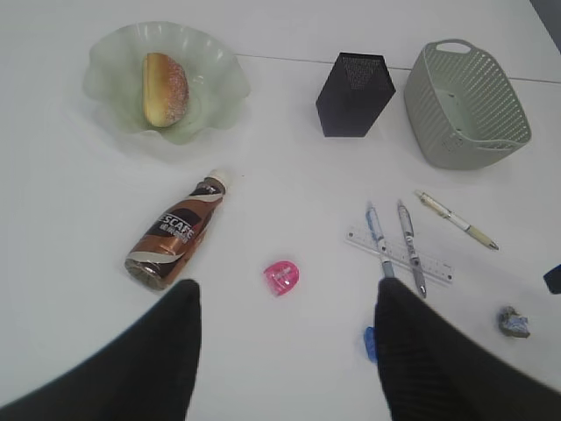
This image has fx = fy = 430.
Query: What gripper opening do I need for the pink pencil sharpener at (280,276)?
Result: 4.2 centimetres.
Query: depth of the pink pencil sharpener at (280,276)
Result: 53.0 centimetres.
